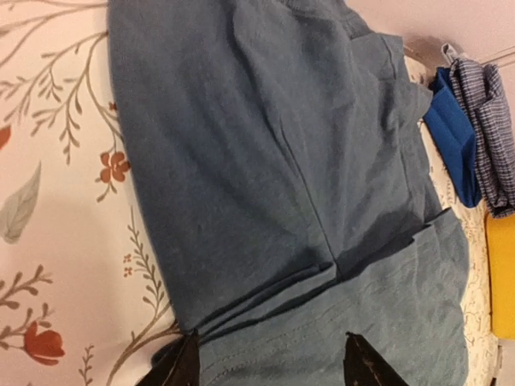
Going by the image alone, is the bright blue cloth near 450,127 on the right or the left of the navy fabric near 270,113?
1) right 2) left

1

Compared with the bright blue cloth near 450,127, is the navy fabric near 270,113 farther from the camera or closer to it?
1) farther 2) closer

2

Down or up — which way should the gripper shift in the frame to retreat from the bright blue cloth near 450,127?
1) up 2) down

2

